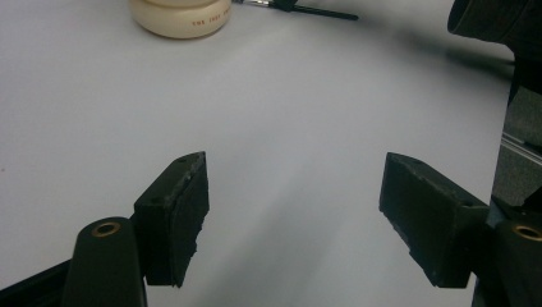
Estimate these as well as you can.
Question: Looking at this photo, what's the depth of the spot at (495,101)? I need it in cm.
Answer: 28.8

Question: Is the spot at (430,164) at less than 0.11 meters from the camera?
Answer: no

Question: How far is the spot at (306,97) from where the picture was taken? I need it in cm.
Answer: 25.5

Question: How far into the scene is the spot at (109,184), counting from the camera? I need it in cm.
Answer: 18.5

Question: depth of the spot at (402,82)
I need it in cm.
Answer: 28.6

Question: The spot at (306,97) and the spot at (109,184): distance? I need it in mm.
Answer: 173

